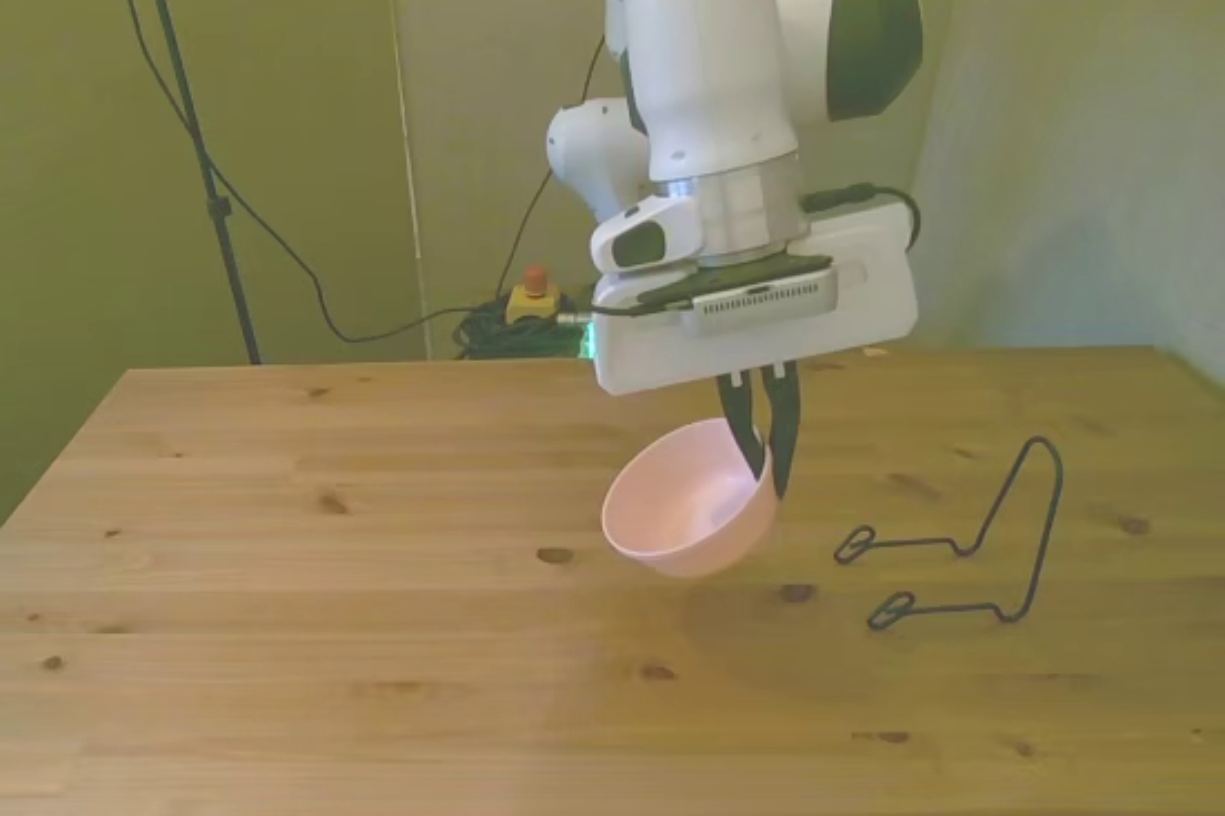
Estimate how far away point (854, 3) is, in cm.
51.6
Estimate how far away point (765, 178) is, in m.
0.489
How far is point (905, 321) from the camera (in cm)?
53.2
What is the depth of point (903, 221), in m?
0.526
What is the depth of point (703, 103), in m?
0.477
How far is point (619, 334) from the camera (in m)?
0.549
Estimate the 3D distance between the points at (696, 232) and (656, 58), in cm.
9.6
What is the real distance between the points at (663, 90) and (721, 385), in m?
0.184
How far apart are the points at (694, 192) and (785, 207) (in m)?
0.053
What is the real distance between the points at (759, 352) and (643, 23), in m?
0.202
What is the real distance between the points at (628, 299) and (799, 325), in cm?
10.6
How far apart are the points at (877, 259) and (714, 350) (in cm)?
10.7
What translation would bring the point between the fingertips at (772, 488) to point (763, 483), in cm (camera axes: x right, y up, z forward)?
-1.0, 0.4, -1.3
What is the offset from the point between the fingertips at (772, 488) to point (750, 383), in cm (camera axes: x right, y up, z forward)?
-2.4, 6.9, -3.5
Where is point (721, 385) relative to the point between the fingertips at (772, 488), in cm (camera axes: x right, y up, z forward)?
-4.2, 6.8, -3.3
